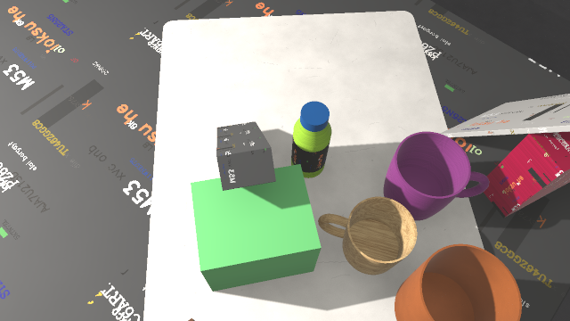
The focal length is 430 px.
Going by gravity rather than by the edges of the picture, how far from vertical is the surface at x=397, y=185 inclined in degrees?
1 degree

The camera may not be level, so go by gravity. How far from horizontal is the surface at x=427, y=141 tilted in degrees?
89 degrees

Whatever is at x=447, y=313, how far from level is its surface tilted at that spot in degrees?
0 degrees

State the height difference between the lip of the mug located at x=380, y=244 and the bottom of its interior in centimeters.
6 centimeters

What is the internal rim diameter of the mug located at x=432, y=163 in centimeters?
8 centimeters

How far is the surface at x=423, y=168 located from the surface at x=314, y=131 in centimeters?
17 centimeters

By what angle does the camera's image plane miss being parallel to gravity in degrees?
62 degrees

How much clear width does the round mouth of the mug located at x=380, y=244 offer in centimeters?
7 centimeters

